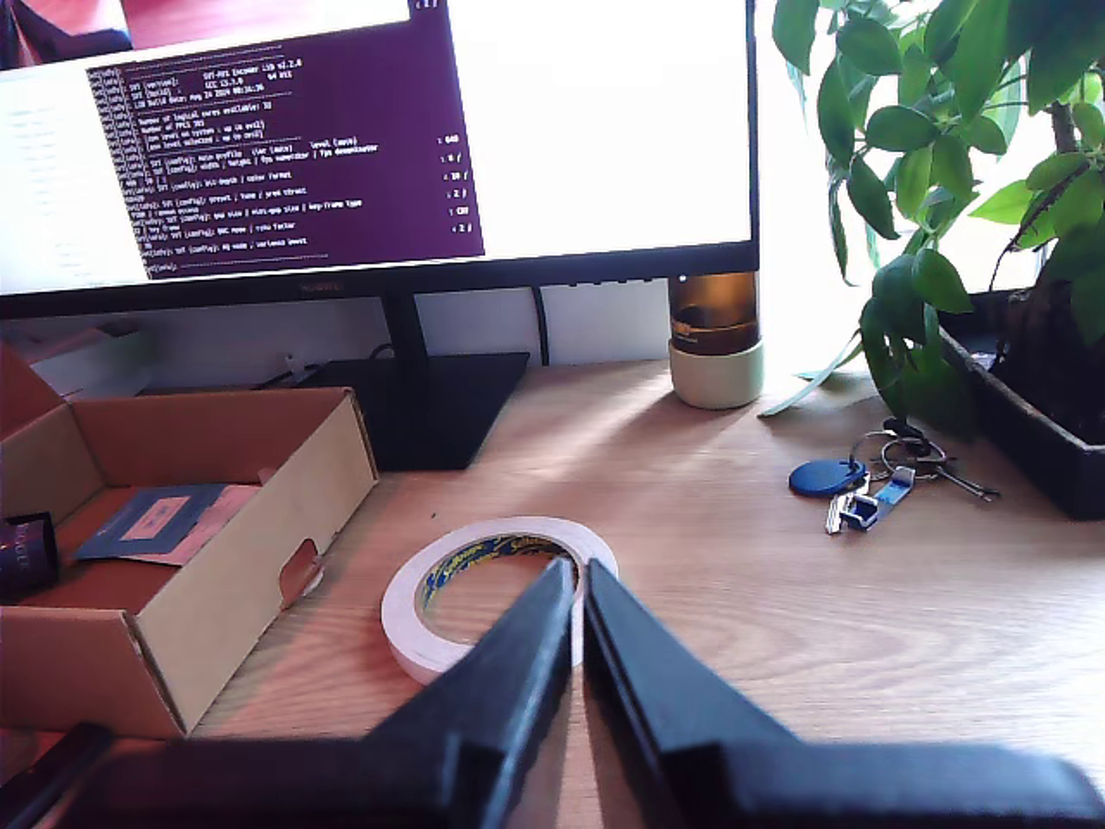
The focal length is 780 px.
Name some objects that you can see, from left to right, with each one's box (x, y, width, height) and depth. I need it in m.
brown cardboard box: [0, 349, 378, 388]; 0.305 m
black computer monitor: [0, 0, 758, 409]; 0.462 m
black cylindrical object: [0, 513, 59, 90]; 0.431 m
blue card: [76, 484, 148, 76]; 0.493 m
masking tape roll: [382, 516, 236, 168]; 0.344 m
green potted plant: [772, 0, 333, 516]; 0.443 m

